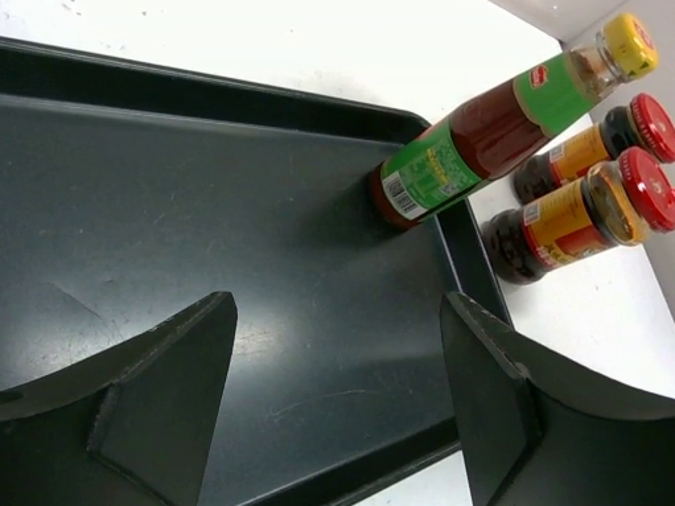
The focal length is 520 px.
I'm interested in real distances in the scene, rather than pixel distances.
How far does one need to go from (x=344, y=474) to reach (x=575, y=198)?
25.3 cm

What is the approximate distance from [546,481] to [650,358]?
58.7cm

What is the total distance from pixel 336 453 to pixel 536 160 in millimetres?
351

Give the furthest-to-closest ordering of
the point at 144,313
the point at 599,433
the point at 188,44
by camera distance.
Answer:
the point at 188,44, the point at 144,313, the point at 599,433

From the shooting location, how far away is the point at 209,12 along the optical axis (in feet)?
1.128

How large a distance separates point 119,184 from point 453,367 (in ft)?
0.662

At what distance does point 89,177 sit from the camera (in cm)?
25.4

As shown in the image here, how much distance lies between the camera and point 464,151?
307mm

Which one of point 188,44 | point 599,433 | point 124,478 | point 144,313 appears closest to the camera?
point 599,433

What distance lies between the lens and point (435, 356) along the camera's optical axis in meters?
0.352

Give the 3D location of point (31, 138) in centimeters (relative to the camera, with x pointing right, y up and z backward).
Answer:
(-14.5, 5.4, -24.4)

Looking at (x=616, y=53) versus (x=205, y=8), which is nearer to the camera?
(x=616, y=53)

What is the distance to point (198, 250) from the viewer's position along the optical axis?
27.6 centimetres

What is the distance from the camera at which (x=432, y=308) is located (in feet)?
1.211

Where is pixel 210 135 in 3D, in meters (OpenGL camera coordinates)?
(-0.075, 0.070, -0.308)

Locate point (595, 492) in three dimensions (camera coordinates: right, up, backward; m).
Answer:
(0.029, -0.027, -0.058)

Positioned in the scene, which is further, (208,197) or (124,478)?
(208,197)

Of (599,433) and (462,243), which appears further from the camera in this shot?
(462,243)

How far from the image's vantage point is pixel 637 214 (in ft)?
1.128

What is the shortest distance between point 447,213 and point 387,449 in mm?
191

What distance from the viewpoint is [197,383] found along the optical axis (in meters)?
0.118

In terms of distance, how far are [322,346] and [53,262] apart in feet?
0.478

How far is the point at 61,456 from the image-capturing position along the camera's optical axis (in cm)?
6.5
